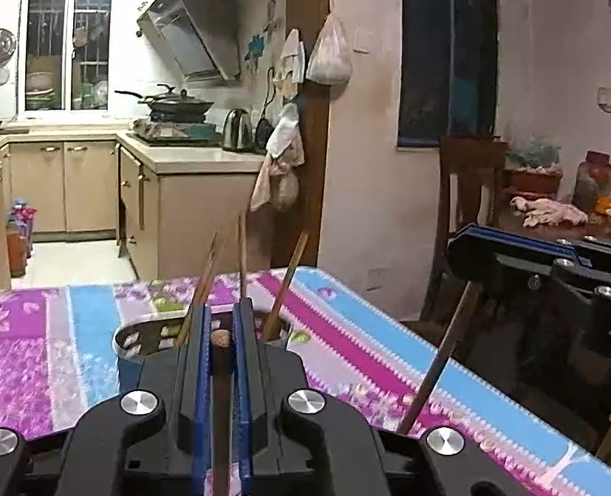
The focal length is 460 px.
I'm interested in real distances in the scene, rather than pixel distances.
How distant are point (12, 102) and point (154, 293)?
3.018 meters

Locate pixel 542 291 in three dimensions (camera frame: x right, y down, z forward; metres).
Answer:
(0.086, 0.018, 0.149)

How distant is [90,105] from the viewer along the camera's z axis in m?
3.213

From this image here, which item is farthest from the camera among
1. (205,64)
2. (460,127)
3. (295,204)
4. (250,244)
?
(205,64)

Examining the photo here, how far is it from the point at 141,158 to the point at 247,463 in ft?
6.741

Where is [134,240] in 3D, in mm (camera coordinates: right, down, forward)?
(-925, -28, 2362)

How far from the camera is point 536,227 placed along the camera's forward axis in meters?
1.336

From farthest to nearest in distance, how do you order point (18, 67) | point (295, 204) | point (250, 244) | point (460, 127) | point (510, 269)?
point (18, 67)
point (460, 127)
point (250, 244)
point (295, 204)
point (510, 269)

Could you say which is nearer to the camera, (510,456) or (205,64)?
(510,456)

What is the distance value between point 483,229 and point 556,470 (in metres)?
0.395

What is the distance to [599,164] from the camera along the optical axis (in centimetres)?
180.6

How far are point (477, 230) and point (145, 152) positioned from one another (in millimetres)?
1933

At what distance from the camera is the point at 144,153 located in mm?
1898

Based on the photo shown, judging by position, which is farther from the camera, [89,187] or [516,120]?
[89,187]

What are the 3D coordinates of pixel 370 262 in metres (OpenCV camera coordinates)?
(0.283, 0.065, 1.970)

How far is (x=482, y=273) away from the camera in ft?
0.553

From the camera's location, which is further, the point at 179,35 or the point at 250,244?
the point at 179,35

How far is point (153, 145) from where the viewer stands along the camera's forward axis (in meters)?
2.188

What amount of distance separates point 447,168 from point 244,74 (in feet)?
3.715

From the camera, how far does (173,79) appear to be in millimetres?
3135

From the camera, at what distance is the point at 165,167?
66.26 inches

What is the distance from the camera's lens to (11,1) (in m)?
2.509

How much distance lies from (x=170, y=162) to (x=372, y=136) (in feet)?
2.666
